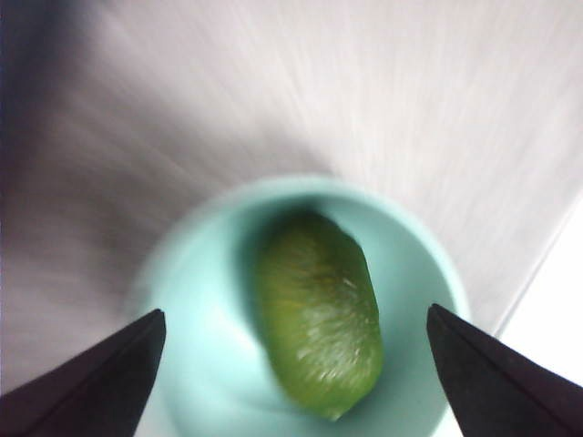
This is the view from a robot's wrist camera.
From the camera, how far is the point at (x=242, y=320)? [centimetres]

I'd estimate 19.8 centimetres.

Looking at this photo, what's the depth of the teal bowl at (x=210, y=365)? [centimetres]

It's 19.3 centimetres away.

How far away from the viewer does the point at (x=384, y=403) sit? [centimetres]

Roughly 18.2 centimetres.

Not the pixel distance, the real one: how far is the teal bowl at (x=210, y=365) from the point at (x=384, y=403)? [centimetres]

I'd say 8.0 centimetres.

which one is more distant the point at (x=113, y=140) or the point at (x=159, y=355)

Looks like the point at (x=113, y=140).

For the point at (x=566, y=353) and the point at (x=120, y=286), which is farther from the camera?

Probably the point at (x=566, y=353).

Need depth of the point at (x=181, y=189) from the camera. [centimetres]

Somewhere near 19.0 centimetres.

